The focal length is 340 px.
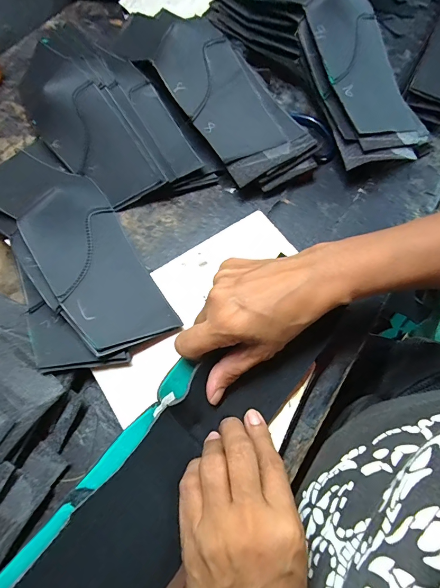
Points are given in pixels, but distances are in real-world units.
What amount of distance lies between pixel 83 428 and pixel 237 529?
6.57 inches

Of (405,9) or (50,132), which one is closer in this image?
(50,132)

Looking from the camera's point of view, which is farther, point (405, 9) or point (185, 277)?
point (405, 9)

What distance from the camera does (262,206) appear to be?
38.8 centimetres

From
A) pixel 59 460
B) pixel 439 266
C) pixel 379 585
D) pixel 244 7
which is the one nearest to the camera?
pixel 379 585

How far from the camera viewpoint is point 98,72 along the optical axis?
15.02 inches

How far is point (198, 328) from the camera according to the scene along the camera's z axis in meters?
0.25

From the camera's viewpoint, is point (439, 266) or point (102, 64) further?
point (102, 64)

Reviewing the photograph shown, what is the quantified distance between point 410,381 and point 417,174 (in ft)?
0.78

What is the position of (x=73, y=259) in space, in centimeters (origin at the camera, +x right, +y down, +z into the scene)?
(-13.1, -3.1, 30.5)

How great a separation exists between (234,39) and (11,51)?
1.068 feet

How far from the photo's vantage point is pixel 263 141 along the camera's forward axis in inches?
14.75

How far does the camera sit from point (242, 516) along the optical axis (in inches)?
7.70

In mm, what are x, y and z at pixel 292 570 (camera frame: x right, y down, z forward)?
(40, 153, 189)

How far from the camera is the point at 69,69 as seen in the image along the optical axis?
1.236ft

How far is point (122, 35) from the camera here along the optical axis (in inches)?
18.70

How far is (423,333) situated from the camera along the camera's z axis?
906 mm

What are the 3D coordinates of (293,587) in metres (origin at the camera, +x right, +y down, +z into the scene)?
(0.041, 0.162, 0.189)

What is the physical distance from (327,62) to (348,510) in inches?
16.54

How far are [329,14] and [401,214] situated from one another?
224mm

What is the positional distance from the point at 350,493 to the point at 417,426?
73 mm

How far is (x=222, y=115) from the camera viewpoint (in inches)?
14.82

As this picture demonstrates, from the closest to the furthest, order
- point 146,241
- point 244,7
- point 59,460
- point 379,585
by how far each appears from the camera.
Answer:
point 379,585 → point 59,460 → point 146,241 → point 244,7
